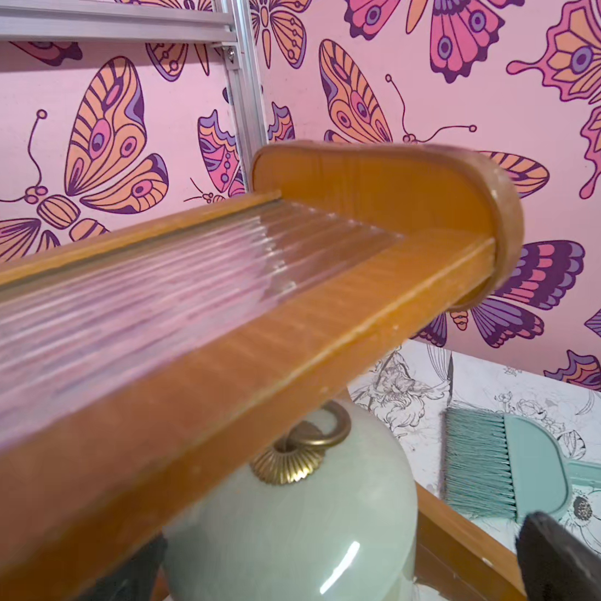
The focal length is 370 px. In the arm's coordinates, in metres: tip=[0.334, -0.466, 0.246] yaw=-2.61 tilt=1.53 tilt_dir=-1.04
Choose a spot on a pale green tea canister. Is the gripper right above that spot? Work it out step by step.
Pale green tea canister: at (289, 569)
Spot straight below the gripper: (342, 530)
Offset right in the image ≈ -0.013 m
Offset up in the image ≈ -0.008 m
Image right, in the arm's axes = (cos(yaw), sin(yaw)) = (cos(-2.61), sin(-2.61)) = (-0.862, -0.507)
Image up, in the arm's axes = (-sin(yaw), cos(yaw)) = (0.507, -0.862)
Move = offset right × image right + offset up × image up = -0.013 × (-0.862, -0.507) + (-0.008) × (0.507, -0.862) = (0.007, 0.013) m
Target = tip + move = (0.334, -0.466) + (0.007, 0.013) = (0.341, -0.453) m
Length of the move = √(0.007² + 0.013²) = 0.015 m
Lined up (within 0.02 m)? 0.015 < 0.02, so yes
